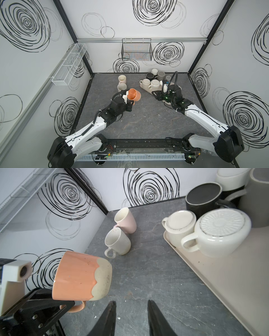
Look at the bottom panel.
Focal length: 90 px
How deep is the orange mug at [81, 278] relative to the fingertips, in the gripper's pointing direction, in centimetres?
6.6 centimetres

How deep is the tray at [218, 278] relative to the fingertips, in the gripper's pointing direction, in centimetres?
11.5 centimetres

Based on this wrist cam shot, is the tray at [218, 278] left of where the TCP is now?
nope

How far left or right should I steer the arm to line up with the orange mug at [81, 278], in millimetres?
left by 86 millimetres

